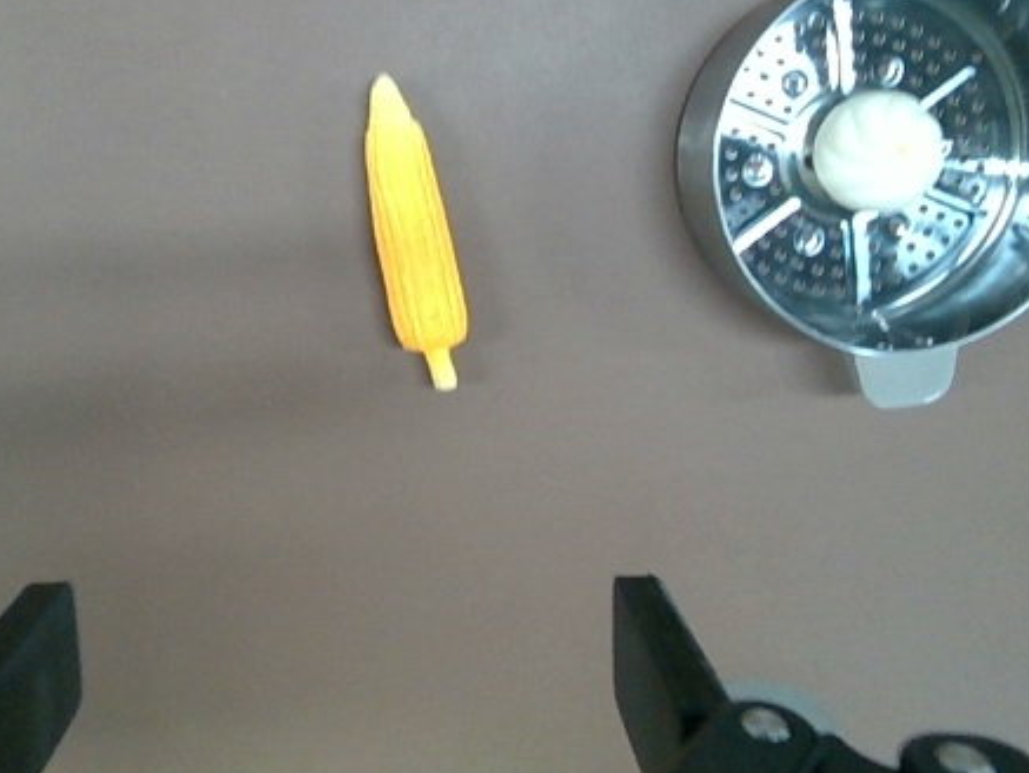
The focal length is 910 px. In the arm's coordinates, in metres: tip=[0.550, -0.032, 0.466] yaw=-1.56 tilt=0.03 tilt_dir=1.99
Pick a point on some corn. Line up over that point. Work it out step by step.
Corn: at (415, 250)
Spot straight below the gripper: (401, 270)
Offset right in the picture: about 0.009 m
Offset up in the picture: about 0.013 m
Picture right, in the arm's axes = (cos(yaw), sin(yaw)) = (cos(-1.56), sin(-1.56)) = (0.011, -1.000)
Picture up, in the arm's axes = (-sin(yaw), cos(yaw)) = (1.000, 0.011)
Move = offset right * picture right + offset up * picture up = 0.009 * (0.011, -1.000) + 0.013 * (1.000, 0.011) = (0.013, -0.009) m
Target = tip + move = (0.550, -0.032) + (0.013, -0.009) = (0.563, -0.041) m
Length of the move = sqrt(0.013^2 + (-0.009)^2) = 0.016 m
Already lined up (within 0.02 m)? 0.016 < 0.02, so yes
